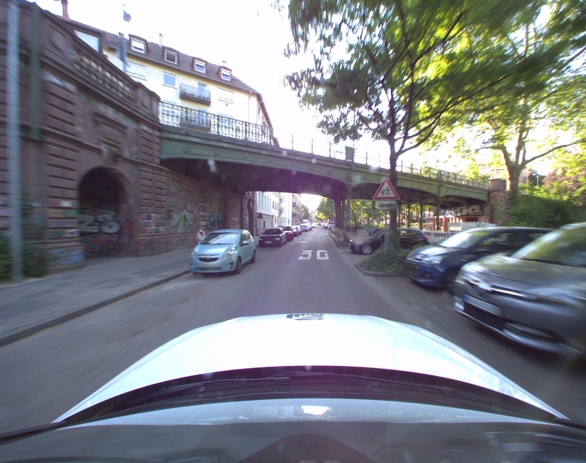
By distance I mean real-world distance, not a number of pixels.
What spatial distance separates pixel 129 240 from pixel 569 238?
1341 centimetres

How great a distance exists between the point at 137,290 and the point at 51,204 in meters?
4.22

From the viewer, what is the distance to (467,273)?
3386 mm

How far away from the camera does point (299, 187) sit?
2128cm

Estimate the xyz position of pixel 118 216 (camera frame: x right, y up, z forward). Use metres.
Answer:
(-7.93, 0.70, 10.77)

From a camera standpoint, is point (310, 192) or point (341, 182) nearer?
point (341, 182)

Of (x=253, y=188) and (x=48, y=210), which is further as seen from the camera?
(x=253, y=188)

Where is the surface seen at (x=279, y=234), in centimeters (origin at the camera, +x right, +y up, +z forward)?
(-103, -24, 1792)

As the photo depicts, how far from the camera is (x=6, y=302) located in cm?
480

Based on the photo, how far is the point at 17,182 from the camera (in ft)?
21.3

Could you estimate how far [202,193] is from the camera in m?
15.7

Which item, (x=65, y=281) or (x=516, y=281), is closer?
(x=516, y=281)

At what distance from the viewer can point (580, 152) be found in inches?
691

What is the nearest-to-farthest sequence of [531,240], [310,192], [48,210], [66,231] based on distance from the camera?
[531,240], [48,210], [66,231], [310,192]

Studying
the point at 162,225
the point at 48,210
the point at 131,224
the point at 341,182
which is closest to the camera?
the point at 48,210

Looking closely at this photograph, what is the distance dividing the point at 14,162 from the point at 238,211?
16.8 m

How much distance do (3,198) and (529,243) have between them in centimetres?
1215

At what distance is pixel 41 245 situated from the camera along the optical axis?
7.09 m

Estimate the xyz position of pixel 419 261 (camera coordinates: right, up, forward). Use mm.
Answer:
(3078, -706, 5446)

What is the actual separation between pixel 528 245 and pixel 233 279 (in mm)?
6726

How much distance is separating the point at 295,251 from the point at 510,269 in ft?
39.6

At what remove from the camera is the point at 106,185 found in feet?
34.6

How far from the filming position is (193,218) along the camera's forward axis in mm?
14886
